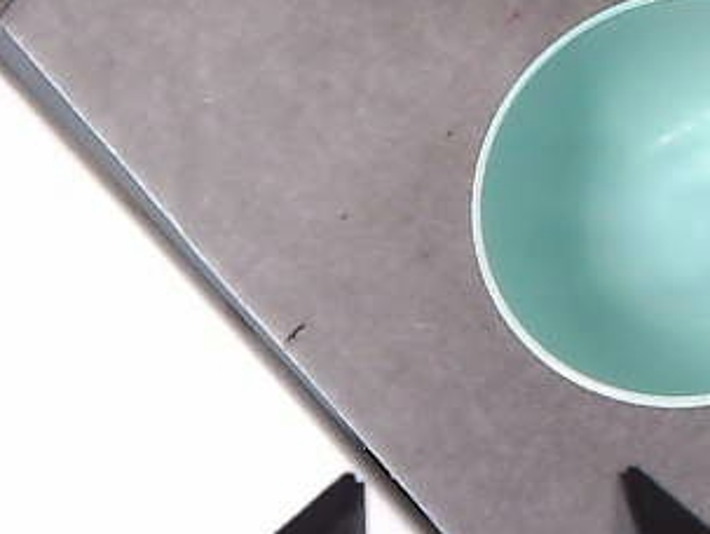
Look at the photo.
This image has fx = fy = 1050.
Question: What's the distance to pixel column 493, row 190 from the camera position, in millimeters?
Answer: 310 millimeters

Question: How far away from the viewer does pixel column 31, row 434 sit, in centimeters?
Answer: 42.5 centimeters

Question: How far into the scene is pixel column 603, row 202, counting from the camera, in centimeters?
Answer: 33.9 centimeters

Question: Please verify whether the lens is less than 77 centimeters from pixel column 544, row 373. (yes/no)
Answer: yes

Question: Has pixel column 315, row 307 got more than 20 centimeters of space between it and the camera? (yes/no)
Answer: yes

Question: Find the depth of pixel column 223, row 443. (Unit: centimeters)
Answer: 38.6 centimeters

